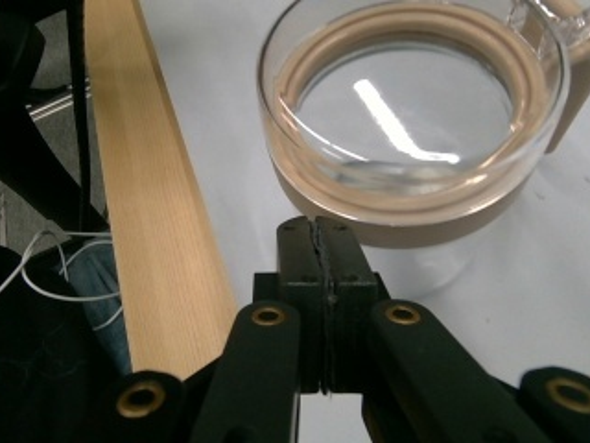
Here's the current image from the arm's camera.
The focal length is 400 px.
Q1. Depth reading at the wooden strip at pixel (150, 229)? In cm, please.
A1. It's about 23.0 centimeters away.

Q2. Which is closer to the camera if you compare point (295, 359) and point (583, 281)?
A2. Point (295, 359) is in front.

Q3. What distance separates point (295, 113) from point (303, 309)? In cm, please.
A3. They're about 6.5 centimeters apart.

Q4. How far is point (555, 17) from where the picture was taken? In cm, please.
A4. Point (555, 17) sits about 11.2 centimeters away.

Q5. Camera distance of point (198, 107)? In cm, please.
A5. Depth: 24.8 centimeters.

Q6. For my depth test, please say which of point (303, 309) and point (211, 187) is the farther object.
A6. Point (211, 187).

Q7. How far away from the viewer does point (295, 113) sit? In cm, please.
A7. Looks like 12.0 centimeters.

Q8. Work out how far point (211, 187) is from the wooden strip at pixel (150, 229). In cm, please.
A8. It comes to 4.5 centimeters.

